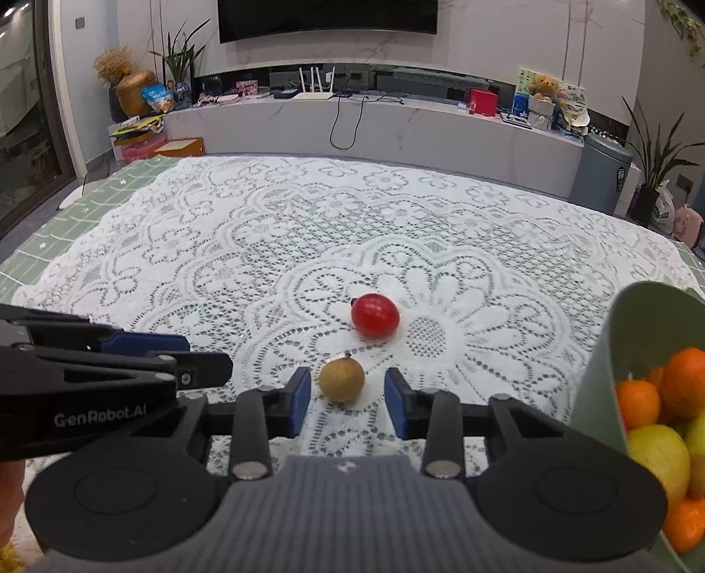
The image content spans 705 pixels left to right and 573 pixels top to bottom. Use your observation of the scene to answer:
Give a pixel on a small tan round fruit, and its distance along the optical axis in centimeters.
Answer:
(341, 379), 18.0 centimeters

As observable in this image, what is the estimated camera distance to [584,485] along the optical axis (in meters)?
0.043

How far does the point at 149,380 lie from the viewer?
0.299ft

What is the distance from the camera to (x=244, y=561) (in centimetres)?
3.4

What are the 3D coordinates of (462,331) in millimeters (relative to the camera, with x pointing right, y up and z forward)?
(84, -25, 232)

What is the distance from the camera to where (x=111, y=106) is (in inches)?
66.09

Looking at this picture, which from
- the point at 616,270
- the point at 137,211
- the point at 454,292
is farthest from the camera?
the point at 137,211

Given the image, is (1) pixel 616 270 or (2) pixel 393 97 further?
(2) pixel 393 97

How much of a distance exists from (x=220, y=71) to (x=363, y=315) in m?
2.191

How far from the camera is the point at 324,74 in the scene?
59.52 inches

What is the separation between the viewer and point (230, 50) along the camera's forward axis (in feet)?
4.992

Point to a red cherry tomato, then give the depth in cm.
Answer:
[374, 315], 21.5 cm

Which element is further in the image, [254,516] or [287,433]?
[287,433]

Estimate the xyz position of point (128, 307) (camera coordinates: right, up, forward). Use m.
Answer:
(-0.195, -0.010, 0.248)

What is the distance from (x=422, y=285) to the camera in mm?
265

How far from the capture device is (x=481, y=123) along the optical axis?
1315 mm

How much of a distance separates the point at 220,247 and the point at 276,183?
0.154m

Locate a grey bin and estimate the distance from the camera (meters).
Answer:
(601,172), 1.055 meters

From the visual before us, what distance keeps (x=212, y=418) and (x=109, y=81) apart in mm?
2766

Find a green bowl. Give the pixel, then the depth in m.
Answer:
(617,335), 0.157 m

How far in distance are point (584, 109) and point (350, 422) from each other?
193.3 centimetres
